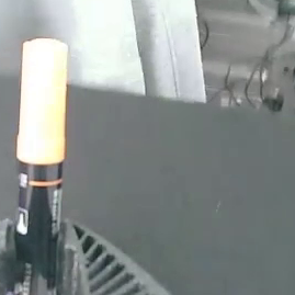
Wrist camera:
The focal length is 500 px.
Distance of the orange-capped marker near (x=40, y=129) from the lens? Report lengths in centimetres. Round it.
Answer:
Roughly 12cm
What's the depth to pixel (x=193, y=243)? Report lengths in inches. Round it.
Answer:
Roughly 16in
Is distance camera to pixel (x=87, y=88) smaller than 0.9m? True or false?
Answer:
True
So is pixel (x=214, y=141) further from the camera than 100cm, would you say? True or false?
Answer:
False
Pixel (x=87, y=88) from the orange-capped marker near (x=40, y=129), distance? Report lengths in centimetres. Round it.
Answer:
Roughly 39cm
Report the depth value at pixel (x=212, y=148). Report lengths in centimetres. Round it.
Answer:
Roughly 47cm
